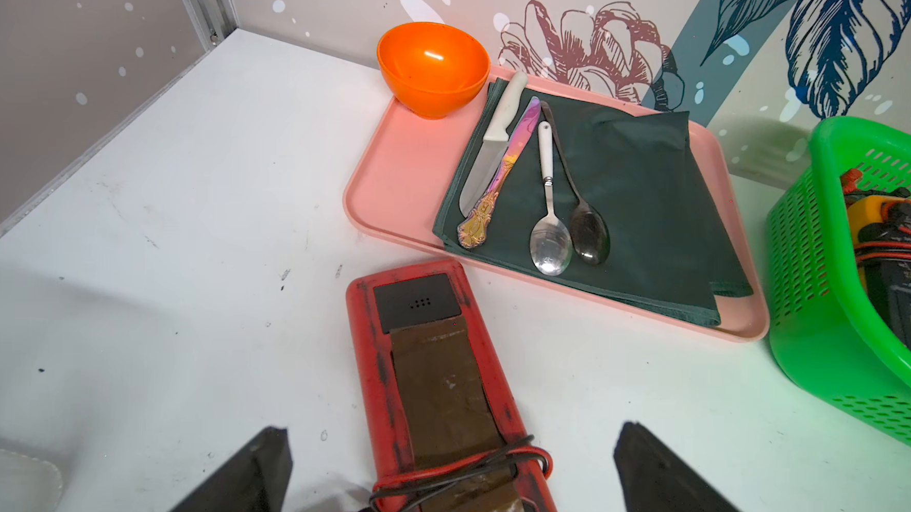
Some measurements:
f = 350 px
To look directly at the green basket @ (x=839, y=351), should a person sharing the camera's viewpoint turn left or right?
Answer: right
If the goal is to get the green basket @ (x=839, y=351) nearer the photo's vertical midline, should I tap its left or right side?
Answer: right
